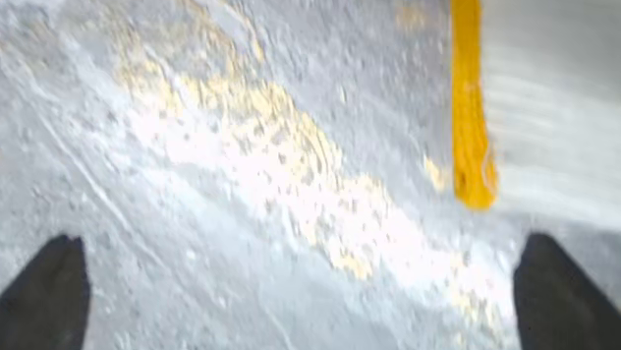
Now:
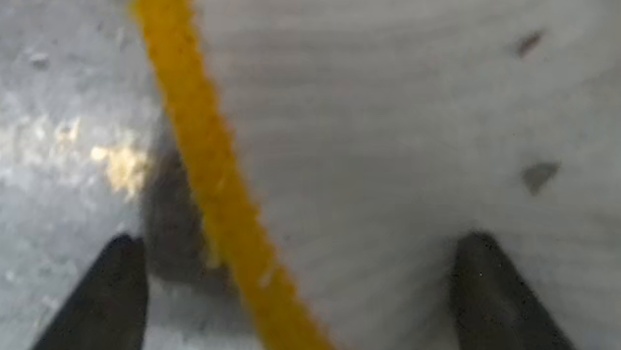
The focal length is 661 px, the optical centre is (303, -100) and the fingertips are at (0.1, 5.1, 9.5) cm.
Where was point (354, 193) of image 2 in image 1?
[533, 62]
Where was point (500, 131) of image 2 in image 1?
out of view
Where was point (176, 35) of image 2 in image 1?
out of view
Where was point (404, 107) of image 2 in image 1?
[572, 22]
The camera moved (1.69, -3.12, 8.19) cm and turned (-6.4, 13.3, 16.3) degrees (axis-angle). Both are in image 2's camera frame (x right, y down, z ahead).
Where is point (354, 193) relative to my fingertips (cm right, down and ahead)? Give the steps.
In image 1: (533, 62)
Lens distortion: small
Corrected for the turn = (533, 62) rotated by (6.4, -13.3, -16.3) degrees = (394, -65)
Parallax in y = -65 - 193 = -258 px
Pixels from centre = -65 - (-100) = 35 px
Depth = (focal length × move down - pixels from centre × move ahead) / parallax = (661 × (-3.12) - 35 × 8.19) / (-258) = (-2062.32 - 286.65) / (-258) = -2348.97 / (-258) = 9.1 cm
Right of the camera ≈ 0.7 cm
Down from the camera ≈ 3.8 cm
Offset = (right, down, depth) - fingertips = (0.7, 3.8, 9.1) - (0.1, 5.1, 9.5) = (0.6, -1.3, -0.4) cm
Between the fingers? maybe
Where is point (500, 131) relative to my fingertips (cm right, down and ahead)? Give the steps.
In image 1: out of view, so can't triangulate
Depth ≈ 8.3 cm
Right of the camera ≈ 2.5 cm
Down from the camera ≈ 2.7 cm
Offset = (right, down, depth) - fingertips = (2.5, 2.7, 8.3) - (0.1, 5.1, 9.5) = (2.4, -2.4, -1.2) cm
Between the fingers? no
